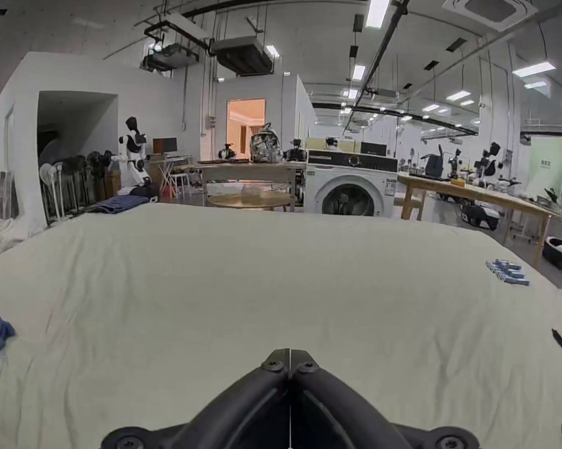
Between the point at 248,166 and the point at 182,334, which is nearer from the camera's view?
the point at 182,334

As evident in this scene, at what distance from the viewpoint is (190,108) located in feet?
18.355

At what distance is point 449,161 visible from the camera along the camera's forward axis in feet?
17.353

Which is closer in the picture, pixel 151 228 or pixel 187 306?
pixel 187 306

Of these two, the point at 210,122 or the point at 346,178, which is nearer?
the point at 346,178

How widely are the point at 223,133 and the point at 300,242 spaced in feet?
21.504

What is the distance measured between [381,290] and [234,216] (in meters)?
0.668

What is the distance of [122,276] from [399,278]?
63.0 cm

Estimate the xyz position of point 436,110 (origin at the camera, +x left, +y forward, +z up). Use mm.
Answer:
(-5388, 6382, 4195)

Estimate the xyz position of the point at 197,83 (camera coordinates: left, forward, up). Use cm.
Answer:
(225.8, 536.1, 387.8)

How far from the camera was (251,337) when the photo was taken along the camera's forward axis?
31.1 centimetres

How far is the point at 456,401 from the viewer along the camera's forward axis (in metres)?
0.173

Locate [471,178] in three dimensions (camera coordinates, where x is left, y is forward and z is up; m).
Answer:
(-5.136, 4.864, 1.424)

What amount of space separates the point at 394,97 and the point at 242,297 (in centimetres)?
909.4

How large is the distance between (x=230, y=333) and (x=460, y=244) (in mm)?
829

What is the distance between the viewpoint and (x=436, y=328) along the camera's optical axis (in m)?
0.308

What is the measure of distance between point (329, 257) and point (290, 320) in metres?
0.260

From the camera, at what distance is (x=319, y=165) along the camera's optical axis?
142.6 centimetres

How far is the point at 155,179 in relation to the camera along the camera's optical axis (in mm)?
4337

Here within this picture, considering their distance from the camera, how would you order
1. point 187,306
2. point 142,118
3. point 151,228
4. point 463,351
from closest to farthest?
1. point 463,351
2. point 187,306
3. point 151,228
4. point 142,118

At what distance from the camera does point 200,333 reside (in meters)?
0.312

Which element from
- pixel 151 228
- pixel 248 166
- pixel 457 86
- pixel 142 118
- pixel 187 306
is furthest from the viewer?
pixel 457 86

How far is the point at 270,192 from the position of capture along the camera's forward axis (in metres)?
2.186
